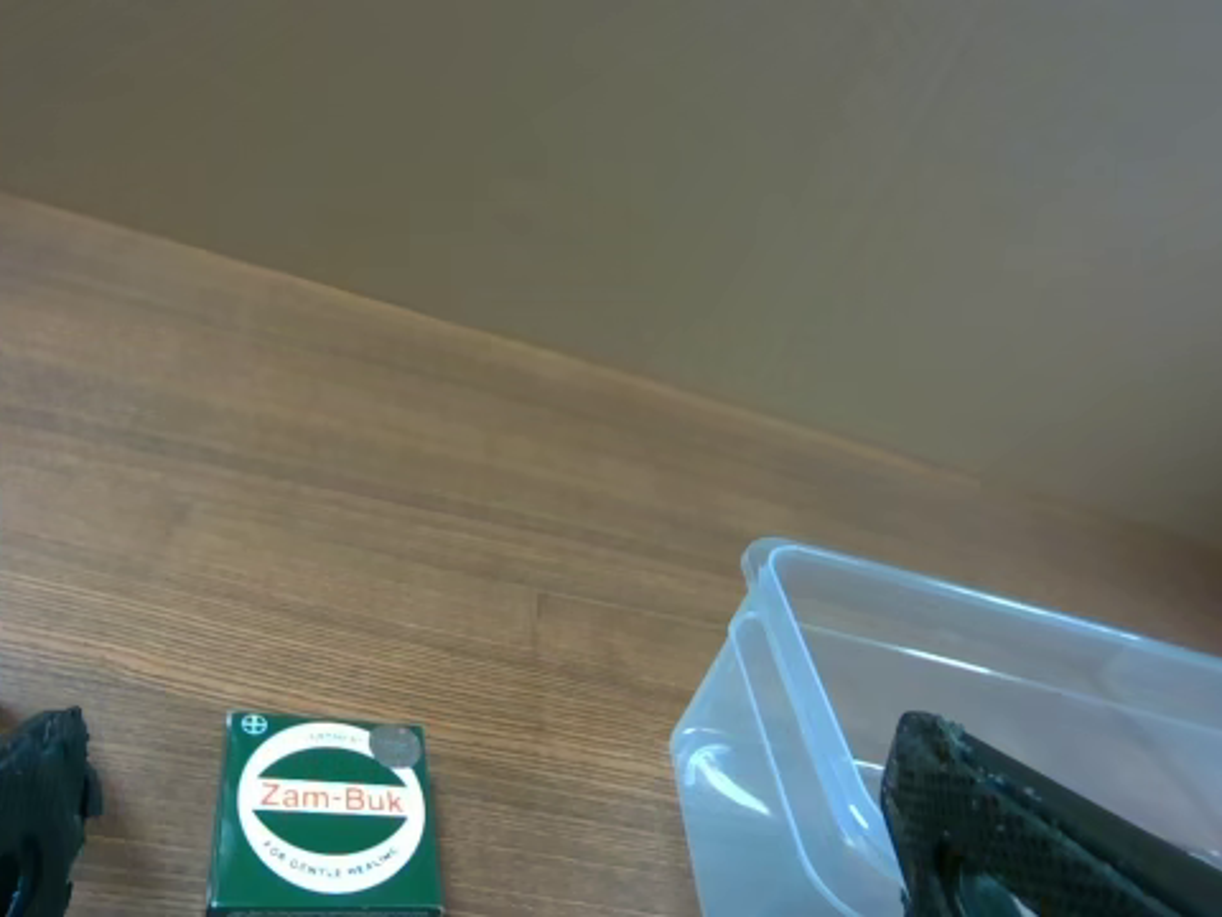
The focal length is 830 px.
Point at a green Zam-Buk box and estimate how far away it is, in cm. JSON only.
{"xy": [319, 813], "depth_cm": 23.8}
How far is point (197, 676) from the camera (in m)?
0.295
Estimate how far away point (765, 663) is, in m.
0.261
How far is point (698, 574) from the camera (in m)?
0.448
